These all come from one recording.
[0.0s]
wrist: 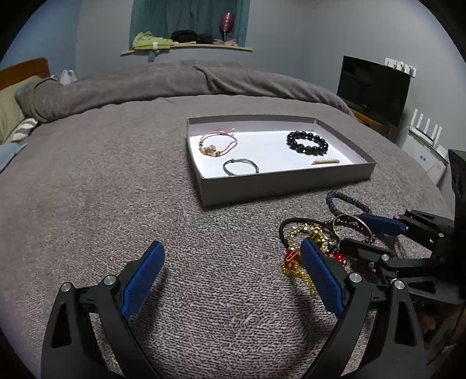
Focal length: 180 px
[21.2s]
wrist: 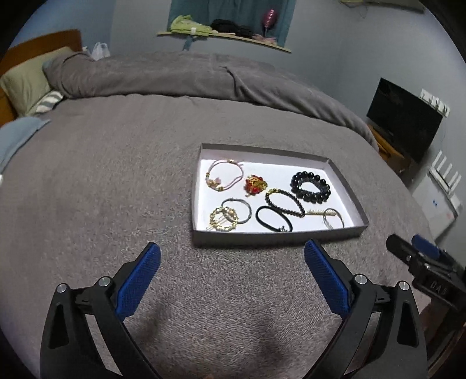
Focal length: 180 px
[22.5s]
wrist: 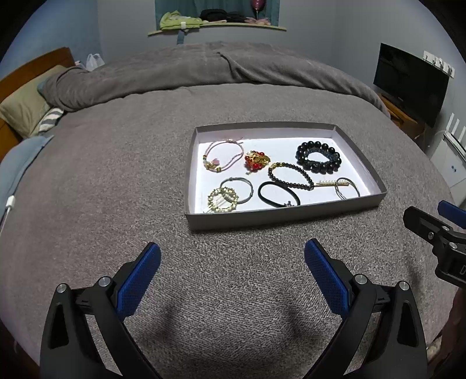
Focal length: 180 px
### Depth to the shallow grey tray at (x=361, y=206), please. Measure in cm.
20.9 cm

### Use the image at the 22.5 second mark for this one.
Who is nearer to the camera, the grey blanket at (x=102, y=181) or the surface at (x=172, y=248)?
the surface at (x=172, y=248)

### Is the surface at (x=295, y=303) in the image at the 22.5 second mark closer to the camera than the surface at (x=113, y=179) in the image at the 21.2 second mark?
yes

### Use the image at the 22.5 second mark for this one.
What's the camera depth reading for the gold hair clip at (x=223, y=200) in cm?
23.8 cm

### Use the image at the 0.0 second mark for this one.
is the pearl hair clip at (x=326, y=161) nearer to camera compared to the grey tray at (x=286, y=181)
no

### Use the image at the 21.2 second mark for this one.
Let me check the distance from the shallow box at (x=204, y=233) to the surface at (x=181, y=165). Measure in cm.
17.4 cm

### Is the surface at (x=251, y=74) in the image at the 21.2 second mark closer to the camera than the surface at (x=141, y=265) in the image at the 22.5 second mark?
no

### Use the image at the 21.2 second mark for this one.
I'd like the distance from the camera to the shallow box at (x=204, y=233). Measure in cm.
19.8 cm

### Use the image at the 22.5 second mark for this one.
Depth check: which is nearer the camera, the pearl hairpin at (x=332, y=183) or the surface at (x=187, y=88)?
the pearl hairpin at (x=332, y=183)

